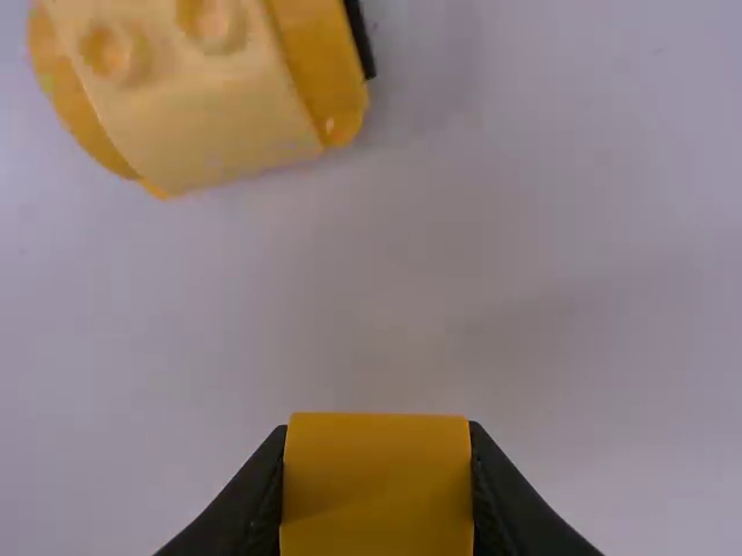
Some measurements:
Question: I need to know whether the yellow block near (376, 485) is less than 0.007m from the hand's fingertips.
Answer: nope

